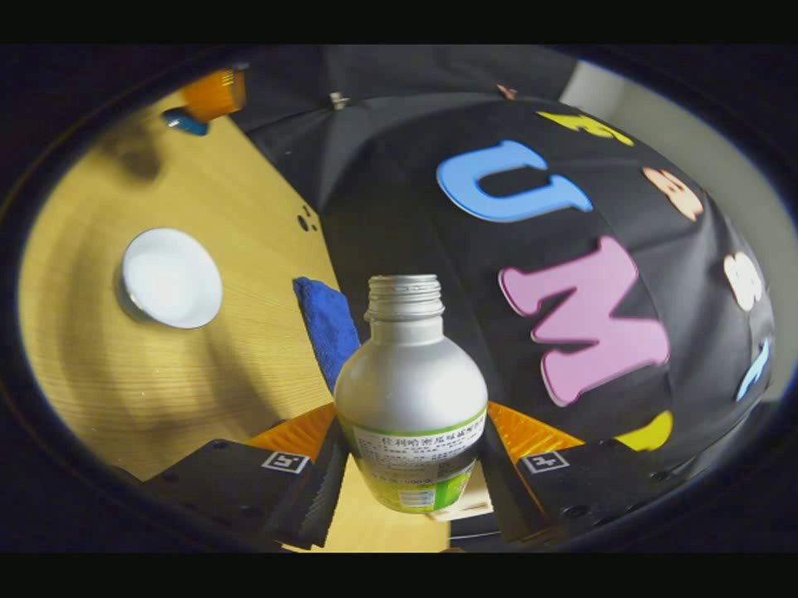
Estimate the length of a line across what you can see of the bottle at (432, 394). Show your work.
Real size ≈ 6.1 cm
Edge pixels: (334, 394), (486, 394)
Size in the image = 486 − 334 = 152 px
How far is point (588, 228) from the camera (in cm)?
45.8
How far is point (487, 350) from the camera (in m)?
0.521
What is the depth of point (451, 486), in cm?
10.8
